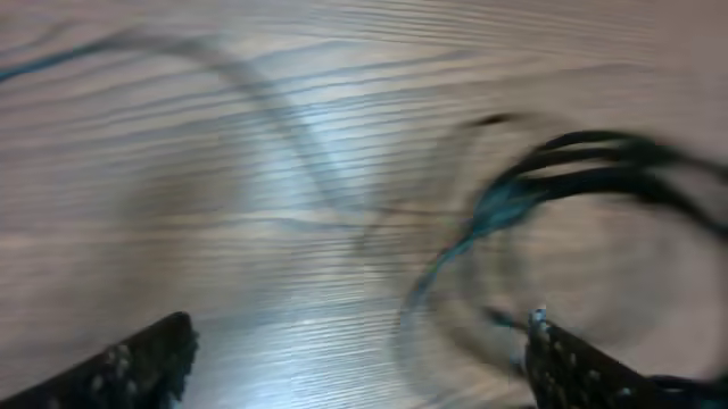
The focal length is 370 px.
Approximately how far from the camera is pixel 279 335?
0.269 metres

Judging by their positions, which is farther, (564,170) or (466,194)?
(564,170)

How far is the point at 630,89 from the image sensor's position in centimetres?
34.7

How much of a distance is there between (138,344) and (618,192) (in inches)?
15.92

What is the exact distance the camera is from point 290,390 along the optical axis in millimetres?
275

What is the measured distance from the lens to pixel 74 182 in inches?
8.79

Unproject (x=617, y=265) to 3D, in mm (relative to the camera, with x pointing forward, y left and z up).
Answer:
(361, -248, -59)

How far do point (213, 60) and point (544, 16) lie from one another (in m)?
0.270

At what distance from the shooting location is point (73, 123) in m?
0.221

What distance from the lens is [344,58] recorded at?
0.871 ft

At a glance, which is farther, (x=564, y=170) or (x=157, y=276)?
(x=564, y=170)

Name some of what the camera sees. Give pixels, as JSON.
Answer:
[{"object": "blurred cables", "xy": [592, 170]}]

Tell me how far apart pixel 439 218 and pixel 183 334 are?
234 millimetres

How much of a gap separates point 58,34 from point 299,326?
0.239m

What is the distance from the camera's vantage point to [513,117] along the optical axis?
31.1cm

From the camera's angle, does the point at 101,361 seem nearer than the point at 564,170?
Yes

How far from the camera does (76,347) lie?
0.758 ft

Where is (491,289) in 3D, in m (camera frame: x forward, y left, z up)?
(0.320, -0.110, -0.073)
